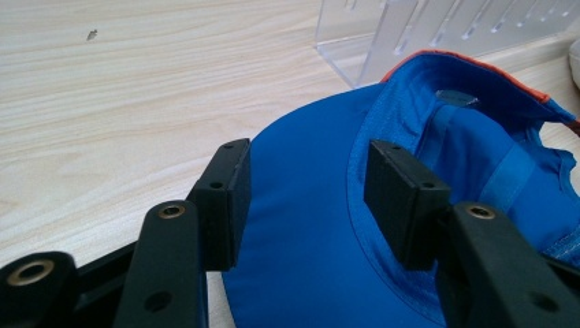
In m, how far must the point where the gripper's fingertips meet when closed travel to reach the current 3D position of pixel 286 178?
0.04

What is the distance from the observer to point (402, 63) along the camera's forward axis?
0.579ft

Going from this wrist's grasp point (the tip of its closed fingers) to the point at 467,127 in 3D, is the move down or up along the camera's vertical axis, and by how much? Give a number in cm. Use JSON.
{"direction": "up", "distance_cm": 2.3}

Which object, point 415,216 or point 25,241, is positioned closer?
point 415,216

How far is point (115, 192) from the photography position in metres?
0.16

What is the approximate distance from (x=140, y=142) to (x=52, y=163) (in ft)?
0.15

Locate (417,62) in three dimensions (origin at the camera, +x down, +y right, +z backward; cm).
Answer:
(-6.2, 7.8, -18.1)

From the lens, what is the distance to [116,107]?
0.637 feet

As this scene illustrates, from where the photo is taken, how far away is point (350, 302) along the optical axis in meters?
0.14

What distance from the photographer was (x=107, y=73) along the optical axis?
0.697 feet

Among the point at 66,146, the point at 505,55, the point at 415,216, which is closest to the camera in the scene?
the point at 415,216

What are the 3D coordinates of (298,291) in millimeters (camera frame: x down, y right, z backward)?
(58, 4, -134)

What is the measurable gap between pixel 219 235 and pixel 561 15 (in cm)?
41.1

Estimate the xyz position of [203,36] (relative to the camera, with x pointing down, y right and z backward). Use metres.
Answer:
(-0.110, -0.075, -0.254)

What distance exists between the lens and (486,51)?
28.6cm

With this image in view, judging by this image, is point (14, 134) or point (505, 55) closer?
point (14, 134)

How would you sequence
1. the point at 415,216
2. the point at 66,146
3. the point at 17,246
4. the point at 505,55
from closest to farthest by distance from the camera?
the point at 415,216
the point at 17,246
the point at 66,146
the point at 505,55

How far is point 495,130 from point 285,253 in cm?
13.4

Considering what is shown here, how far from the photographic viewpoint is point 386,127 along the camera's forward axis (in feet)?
0.53

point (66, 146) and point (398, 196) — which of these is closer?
point (398, 196)

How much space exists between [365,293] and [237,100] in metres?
0.15

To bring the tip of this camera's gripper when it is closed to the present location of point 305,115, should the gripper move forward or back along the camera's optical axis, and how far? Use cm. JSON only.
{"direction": "forward", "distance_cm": 3.8}

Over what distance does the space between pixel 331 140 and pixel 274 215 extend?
1.92 inches

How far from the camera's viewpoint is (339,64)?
0.25 metres

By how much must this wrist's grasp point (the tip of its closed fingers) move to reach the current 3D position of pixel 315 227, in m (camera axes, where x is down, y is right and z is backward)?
(0.030, 0.003, -0.036)

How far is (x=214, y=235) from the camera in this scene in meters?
0.08

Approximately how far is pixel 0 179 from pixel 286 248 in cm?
15.4
